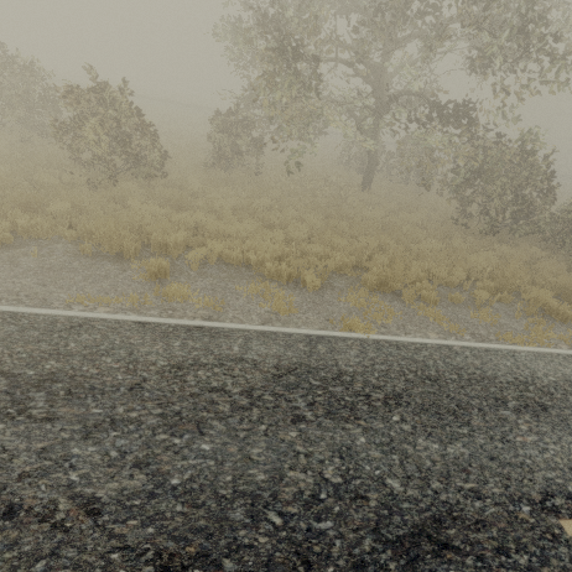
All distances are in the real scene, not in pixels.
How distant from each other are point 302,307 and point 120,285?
11.2 feet

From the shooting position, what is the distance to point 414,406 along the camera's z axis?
16.8 feet

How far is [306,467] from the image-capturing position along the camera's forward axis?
3.95m

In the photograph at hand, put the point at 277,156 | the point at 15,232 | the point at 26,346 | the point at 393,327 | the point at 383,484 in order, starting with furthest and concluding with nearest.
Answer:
the point at 277,156
the point at 15,232
the point at 393,327
the point at 26,346
the point at 383,484

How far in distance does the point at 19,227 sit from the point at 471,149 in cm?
1305

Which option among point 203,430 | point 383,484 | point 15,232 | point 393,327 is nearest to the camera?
point 383,484

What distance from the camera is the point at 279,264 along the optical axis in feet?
30.8

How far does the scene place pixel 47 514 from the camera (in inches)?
124

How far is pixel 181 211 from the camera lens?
1175 centimetres

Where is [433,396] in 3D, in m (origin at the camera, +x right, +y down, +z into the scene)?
(2.10, 1.58, 5.40)

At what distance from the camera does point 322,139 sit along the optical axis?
34804 millimetres

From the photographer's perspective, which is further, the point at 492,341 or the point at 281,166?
the point at 281,166

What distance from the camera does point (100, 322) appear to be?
596cm

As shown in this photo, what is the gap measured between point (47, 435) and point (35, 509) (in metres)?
0.84

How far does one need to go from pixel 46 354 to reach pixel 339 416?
377 centimetres

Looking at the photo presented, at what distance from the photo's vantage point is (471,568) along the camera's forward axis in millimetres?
3184

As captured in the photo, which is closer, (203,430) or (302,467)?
(302,467)

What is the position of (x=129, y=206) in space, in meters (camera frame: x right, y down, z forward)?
(-4.15, -2.07, 11.01)

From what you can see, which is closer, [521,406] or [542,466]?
[542,466]

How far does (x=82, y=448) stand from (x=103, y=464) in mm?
309

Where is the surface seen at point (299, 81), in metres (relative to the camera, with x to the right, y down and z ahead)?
(0.41, -5.85, 12.09)

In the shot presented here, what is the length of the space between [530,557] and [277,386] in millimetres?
3169
